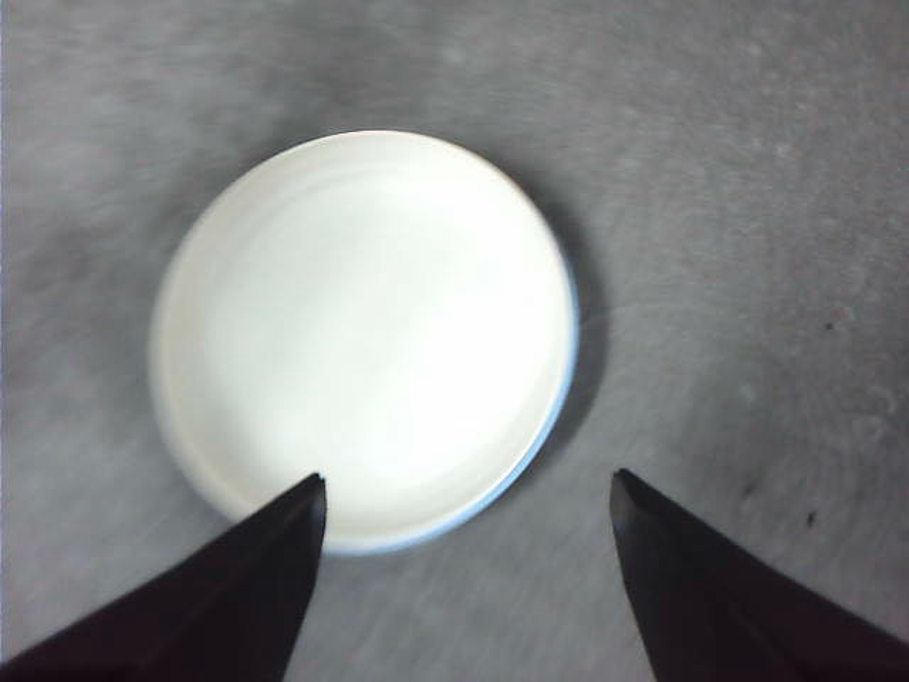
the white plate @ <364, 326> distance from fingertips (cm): 21
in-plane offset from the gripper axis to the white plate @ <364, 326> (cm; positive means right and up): [-5, -4]
